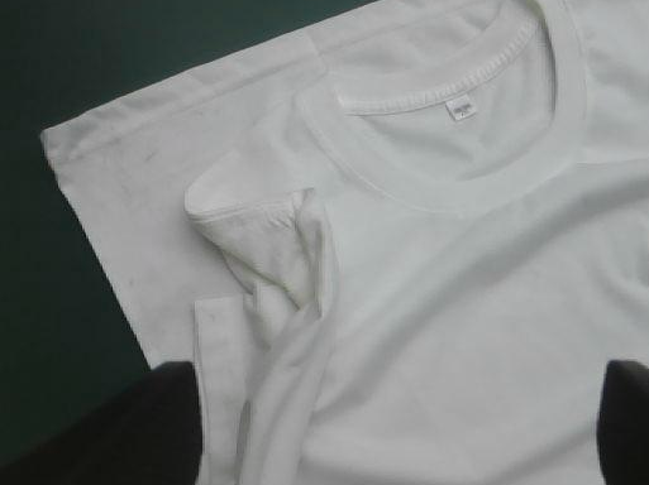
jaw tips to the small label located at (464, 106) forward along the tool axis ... 294 mm.
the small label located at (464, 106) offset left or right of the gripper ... Right: 42 mm.
